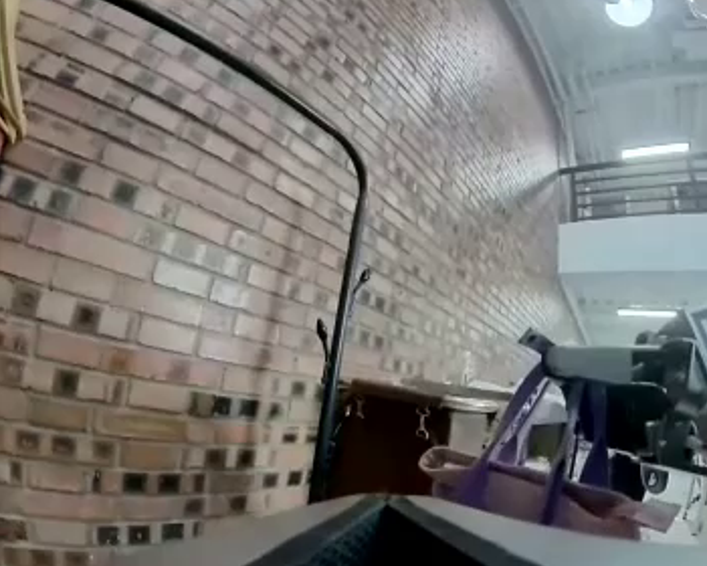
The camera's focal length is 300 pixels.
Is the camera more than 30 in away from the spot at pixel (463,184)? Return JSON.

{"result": true}

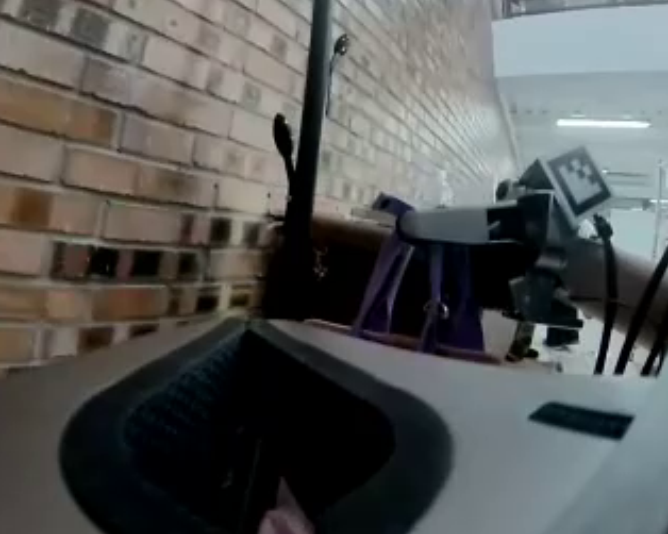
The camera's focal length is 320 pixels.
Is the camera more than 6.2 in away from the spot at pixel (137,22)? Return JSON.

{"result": true}

